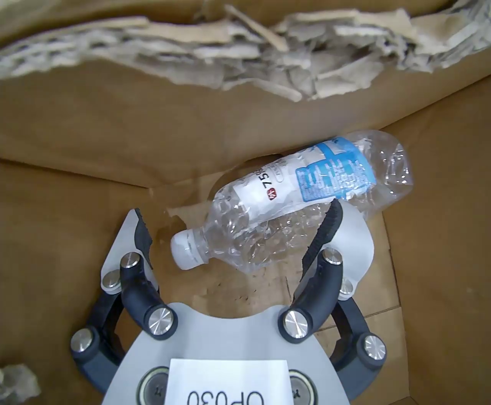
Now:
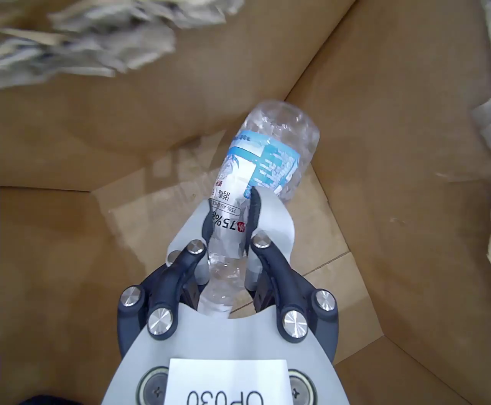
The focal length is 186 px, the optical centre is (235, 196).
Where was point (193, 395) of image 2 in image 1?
on the gripper
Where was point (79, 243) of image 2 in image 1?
hidden
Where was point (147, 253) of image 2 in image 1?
hidden
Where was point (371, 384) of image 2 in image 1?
out of view
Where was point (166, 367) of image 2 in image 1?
on the gripper
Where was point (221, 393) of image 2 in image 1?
on the gripper
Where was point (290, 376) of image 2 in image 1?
on the gripper
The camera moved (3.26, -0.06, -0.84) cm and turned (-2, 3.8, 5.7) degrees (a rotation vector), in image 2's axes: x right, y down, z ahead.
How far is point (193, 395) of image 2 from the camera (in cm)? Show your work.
Match in image 1: it moves with the camera, so can't triangulate
Depth by eye ≈ 4.6 cm
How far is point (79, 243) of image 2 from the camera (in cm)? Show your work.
Match in image 1: hidden, so can't triangulate
Depth by eye ≈ 14.0 cm
